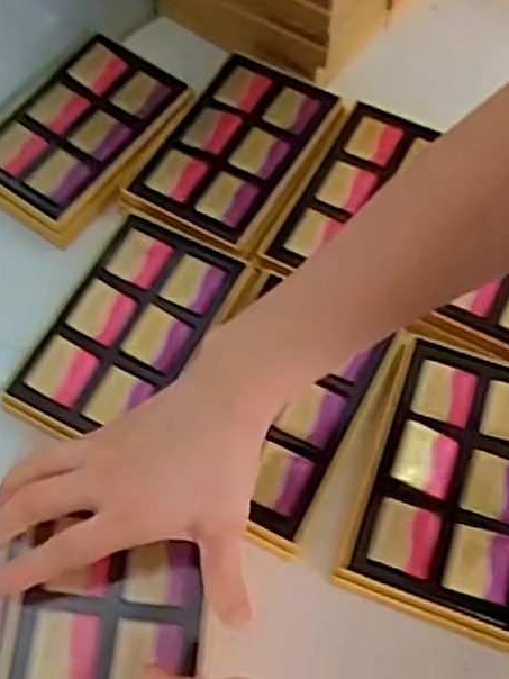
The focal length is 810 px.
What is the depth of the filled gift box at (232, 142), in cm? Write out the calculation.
Endpoints: (284, 71), (176, 229)
True span ≈ 14.3 cm
Span in the image = √((284 - 176)² + (229 - 71)²) = 191 px
Distance = focal length × true span / span in the image = 810 × 14.3 / 191 = 60.6 cm
